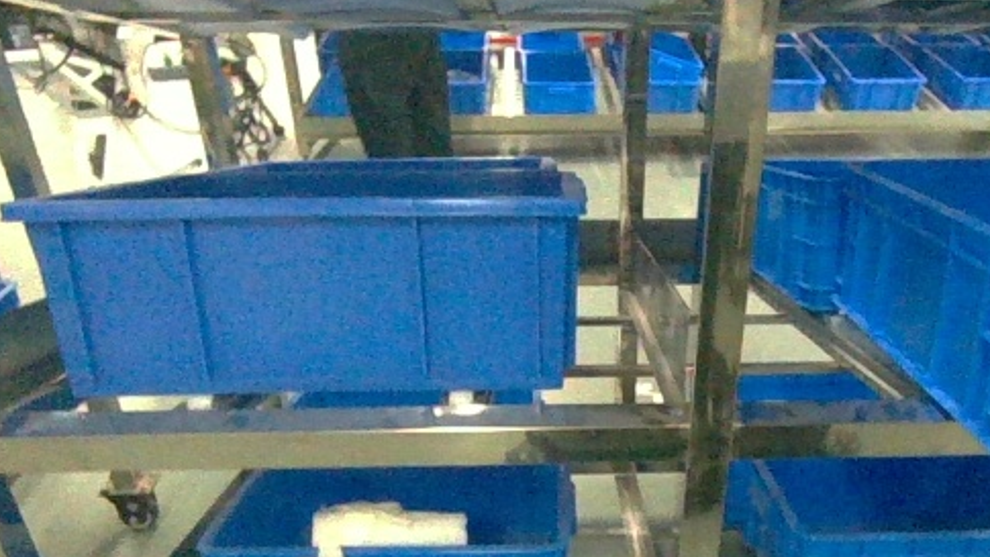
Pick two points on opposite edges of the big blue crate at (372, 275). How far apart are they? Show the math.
Physical size ≈ 44.8 cm
Endpoints: (45, 282), (575, 272)
Size in pixels = √((575 - 45)² + (282 - 272)²) = 530 px
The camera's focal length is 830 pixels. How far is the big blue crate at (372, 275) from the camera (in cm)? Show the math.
Distance = focal length × physical size / size in pixels = 830 × 44.8 / 530 = 70.2 cm
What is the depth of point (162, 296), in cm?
70.0
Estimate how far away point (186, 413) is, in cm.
72.1
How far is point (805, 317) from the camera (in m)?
1.10
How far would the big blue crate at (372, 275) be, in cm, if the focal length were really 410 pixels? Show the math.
Distance = focal length × physical size / size in pixels = 410 × 44.8 / 530 = 34.7 cm
